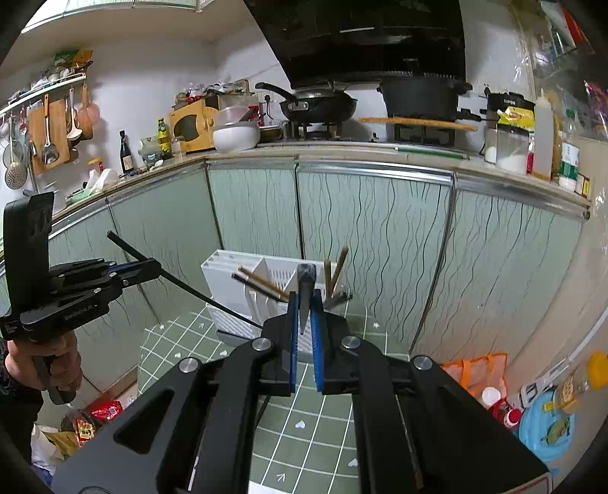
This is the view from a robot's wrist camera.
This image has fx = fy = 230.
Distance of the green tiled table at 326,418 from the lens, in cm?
30.0
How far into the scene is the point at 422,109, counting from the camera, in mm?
585
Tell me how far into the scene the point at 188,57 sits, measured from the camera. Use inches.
41.6
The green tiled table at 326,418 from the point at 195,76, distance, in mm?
1825
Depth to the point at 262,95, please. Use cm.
122.7
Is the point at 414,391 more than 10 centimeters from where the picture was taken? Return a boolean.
false
